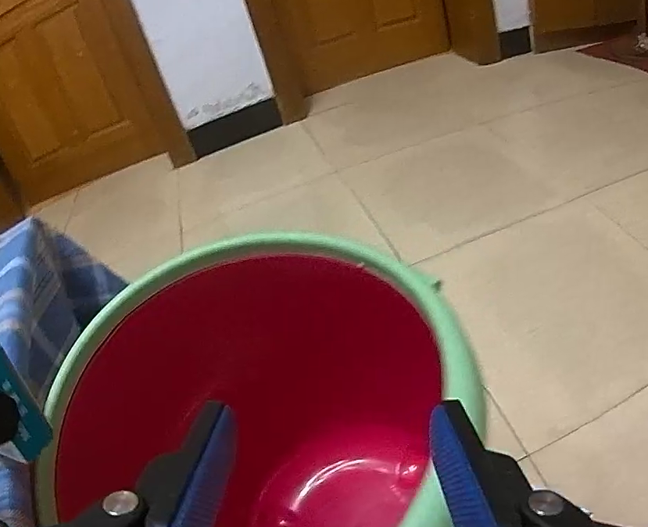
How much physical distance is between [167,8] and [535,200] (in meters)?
1.30

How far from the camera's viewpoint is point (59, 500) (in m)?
0.21

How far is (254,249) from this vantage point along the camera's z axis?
29.0 cm

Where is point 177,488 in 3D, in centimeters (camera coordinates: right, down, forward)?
(-2.9, 4.3, 8.2)

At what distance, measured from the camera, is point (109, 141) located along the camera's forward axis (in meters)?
1.83

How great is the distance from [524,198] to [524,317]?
0.40m

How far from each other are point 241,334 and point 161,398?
0.07 meters

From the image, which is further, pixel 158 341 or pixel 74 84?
pixel 74 84

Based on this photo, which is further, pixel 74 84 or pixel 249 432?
pixel 74 84

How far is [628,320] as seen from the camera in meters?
0.77

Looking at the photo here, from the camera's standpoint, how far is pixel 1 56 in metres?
1.52

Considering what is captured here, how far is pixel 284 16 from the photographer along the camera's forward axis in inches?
66.59

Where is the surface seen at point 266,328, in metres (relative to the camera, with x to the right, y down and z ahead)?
(-0.039, 0.044, 0.324)

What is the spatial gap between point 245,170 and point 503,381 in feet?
3.67

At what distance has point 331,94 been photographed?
6.282 feet

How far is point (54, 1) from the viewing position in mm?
1436

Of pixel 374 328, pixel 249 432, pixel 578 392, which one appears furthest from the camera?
pixel 578 392
